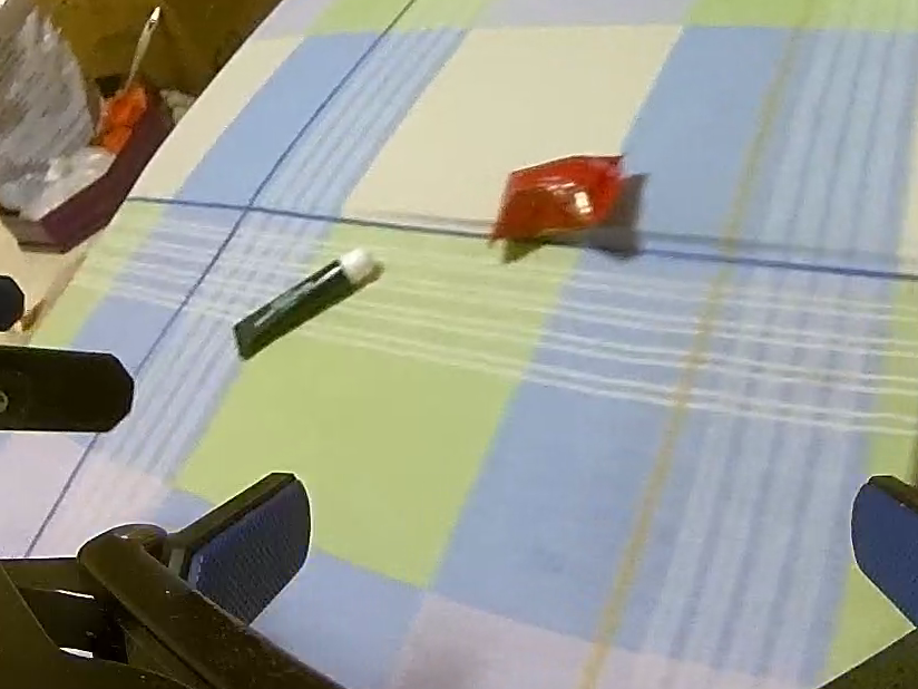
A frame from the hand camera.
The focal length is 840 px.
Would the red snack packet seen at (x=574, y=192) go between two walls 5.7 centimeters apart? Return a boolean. true
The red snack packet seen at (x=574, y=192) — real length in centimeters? It comes to about 5.8 centimeters.
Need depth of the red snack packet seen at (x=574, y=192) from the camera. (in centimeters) 37.3 centimeters or so.
